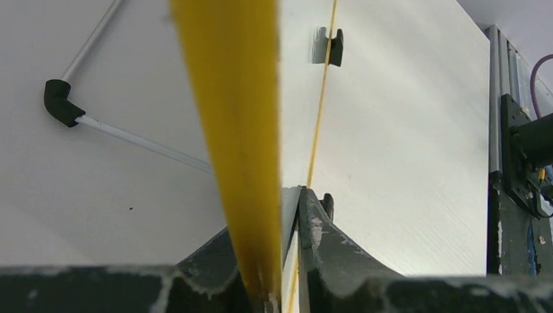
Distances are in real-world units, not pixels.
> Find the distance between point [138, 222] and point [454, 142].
14.1 in
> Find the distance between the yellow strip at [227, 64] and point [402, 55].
16.6 in
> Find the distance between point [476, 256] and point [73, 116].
14.3 in
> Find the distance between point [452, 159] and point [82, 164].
14.2 in
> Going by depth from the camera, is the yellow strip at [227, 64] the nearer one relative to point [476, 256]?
yes
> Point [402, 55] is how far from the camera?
Point [402, 55] sits about 16.9 in away.
